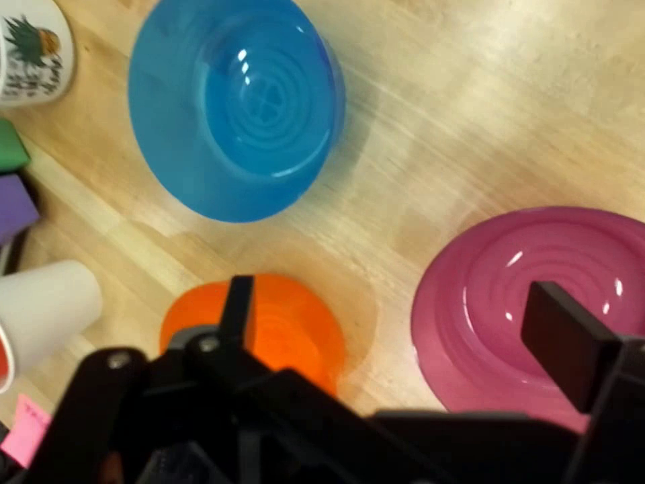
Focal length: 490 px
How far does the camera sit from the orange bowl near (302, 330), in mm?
about 264 mm
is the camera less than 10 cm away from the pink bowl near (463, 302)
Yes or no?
no
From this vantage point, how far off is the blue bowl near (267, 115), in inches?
about 11.0 in
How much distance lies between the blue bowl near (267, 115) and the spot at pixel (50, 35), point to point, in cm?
about 15.2 cm
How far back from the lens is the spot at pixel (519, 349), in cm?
about 26.0 cm
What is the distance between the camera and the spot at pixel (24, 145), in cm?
about 37.3 cm
